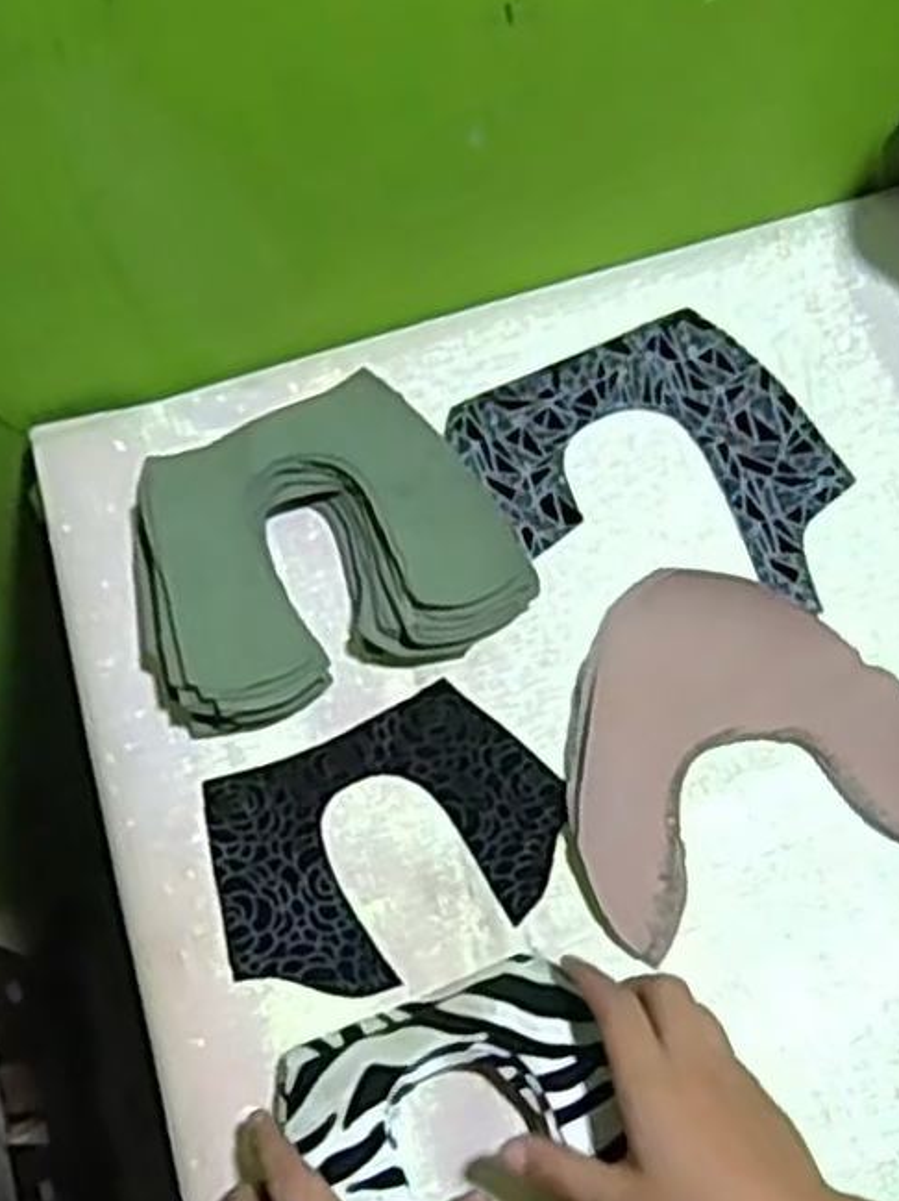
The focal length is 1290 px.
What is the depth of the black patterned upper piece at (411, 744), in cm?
58.3
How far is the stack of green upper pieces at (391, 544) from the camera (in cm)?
60.3
